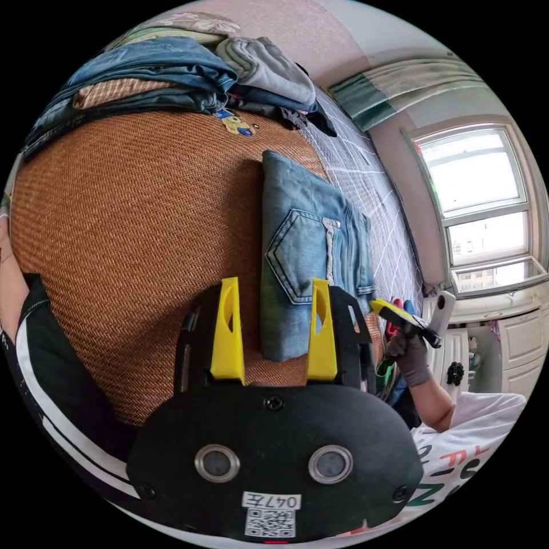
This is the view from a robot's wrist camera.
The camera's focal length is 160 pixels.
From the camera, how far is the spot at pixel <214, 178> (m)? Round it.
0.28 meters
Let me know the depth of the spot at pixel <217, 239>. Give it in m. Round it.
0.28 meters
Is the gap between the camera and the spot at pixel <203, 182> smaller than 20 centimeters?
No
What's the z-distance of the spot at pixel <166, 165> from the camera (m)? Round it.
0.22 meters
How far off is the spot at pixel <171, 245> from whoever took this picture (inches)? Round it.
9 inches
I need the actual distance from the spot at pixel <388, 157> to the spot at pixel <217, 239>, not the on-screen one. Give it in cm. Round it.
303 centimeters
